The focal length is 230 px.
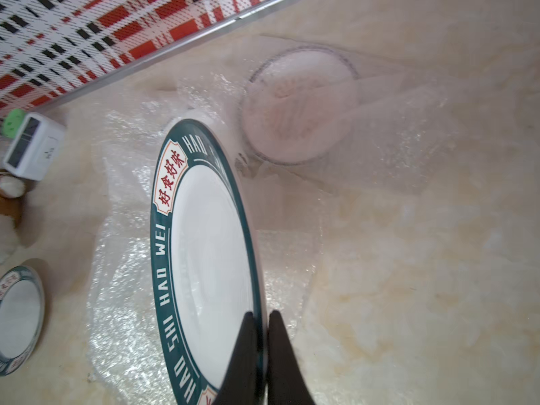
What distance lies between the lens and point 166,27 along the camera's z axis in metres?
0.464

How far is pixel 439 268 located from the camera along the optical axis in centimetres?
26.5

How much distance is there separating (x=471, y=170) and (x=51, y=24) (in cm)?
75.4

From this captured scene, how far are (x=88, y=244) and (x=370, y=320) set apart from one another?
47.8 centimetres

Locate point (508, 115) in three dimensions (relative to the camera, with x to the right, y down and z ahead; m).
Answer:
(0.272, -0.093, 0.281)

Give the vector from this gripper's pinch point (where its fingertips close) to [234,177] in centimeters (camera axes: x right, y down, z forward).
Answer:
(-0.9, -6.0, 0.4)

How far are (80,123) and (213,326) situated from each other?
0.591 metres

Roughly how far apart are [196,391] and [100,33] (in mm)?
627

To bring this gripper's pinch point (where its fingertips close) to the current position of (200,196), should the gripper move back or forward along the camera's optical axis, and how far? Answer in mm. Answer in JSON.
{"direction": "forward", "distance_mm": 70}

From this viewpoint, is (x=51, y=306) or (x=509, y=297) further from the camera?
(x=51, y=306)

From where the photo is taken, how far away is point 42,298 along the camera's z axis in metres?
0.390

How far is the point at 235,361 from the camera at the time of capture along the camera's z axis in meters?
0.070

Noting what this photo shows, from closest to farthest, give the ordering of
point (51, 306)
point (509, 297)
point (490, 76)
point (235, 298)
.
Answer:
point (235, 298)
point (509, 297)
point (490, 76)
point (51, 306)

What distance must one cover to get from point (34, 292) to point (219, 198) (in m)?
0.528

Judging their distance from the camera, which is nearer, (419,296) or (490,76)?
(419,296)

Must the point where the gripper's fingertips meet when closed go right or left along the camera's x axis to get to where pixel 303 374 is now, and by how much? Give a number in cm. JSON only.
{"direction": "right", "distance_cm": 4.5}

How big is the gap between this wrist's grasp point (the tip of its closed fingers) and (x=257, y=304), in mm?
17

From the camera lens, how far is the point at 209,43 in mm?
440

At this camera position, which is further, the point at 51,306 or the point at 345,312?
the point at 51,306

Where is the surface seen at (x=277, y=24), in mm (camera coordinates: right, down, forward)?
(12, -296, 403)

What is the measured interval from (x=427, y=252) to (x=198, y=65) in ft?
1.532

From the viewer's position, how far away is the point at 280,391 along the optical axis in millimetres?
61

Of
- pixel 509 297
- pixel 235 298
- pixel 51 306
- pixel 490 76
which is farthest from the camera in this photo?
pixel 51 306

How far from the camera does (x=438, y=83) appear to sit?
0.309 m

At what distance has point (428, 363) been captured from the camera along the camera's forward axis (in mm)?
249

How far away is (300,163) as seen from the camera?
33.0 centimetres

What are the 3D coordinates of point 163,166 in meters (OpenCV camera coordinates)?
(-0.090, -0.028, 0.184)
